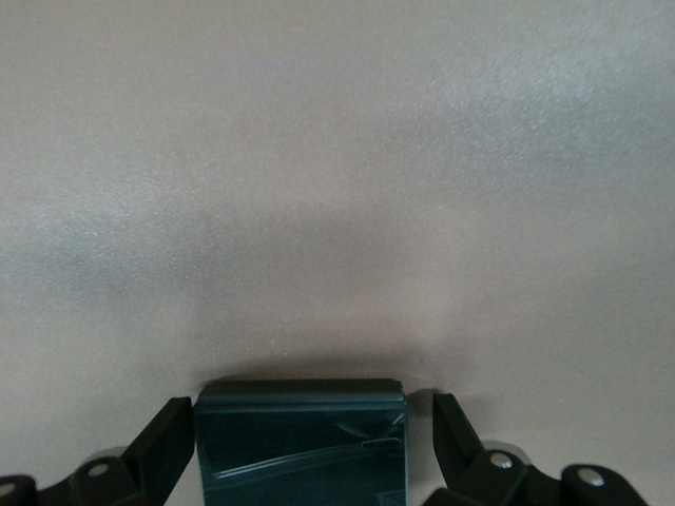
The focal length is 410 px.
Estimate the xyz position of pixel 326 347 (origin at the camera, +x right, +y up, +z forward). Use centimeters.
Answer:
(-0.5, -3.3, 14.6)

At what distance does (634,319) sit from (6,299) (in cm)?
22.4

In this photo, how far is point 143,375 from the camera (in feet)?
0.497

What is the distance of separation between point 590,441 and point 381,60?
0.151m

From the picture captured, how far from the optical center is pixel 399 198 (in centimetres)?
13.6

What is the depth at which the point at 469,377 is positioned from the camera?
0.144 m

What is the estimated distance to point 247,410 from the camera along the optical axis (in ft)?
0.435

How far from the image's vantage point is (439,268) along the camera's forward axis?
0.139m

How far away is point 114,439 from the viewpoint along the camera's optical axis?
157mm

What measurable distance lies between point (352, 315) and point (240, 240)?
0.153 ft

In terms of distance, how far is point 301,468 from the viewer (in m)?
0.134

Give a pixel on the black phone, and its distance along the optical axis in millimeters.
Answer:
(301,443), 133 millimeters

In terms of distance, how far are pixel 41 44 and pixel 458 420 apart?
0.183 m

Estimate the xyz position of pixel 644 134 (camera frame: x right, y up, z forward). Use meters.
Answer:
(0.097, 0.038, 0.128)

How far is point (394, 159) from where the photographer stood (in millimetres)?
134
